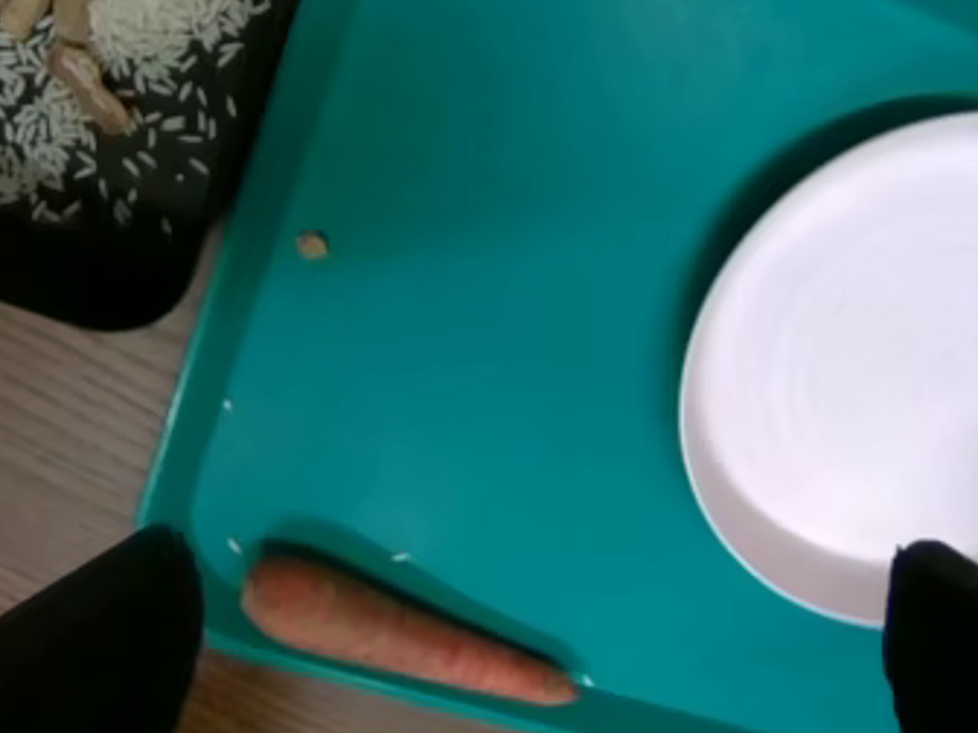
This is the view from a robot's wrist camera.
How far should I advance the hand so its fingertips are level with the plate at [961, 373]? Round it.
21 centimeters

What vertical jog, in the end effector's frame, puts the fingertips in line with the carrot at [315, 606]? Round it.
17 centimeters down

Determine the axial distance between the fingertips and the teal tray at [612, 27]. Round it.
22 centimeters

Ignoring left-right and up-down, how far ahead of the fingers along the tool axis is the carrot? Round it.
16 centimeters

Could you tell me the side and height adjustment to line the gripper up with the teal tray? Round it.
2 centimeters right and 0 centimeters up

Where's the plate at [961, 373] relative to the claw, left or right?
right

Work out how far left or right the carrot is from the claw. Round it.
8 centimeters left

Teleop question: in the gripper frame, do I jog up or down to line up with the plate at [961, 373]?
down

